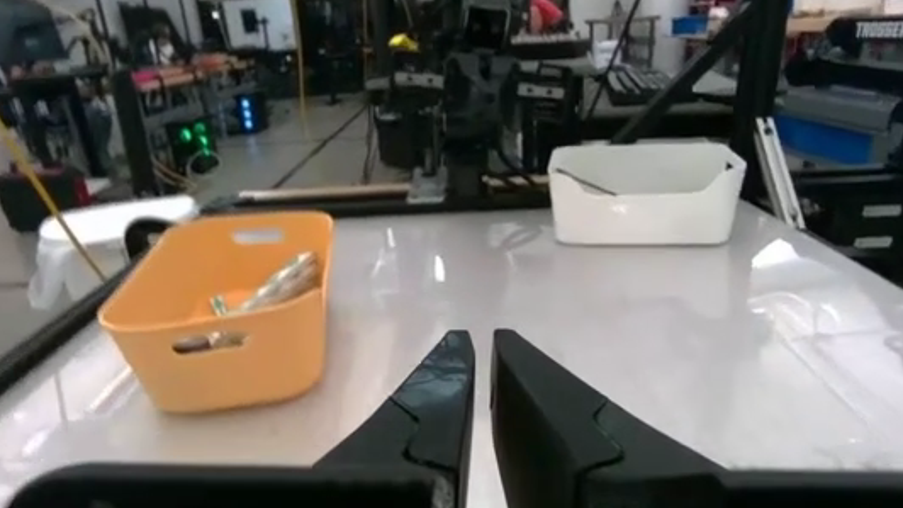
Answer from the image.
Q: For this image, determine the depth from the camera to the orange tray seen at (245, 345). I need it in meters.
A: 0.350 meters
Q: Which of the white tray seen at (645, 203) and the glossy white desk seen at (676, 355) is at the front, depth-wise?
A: The glossy white desk
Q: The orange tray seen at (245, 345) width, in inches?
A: 5.7 inches
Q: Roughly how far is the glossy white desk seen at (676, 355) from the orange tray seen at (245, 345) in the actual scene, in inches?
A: 11.7 inches
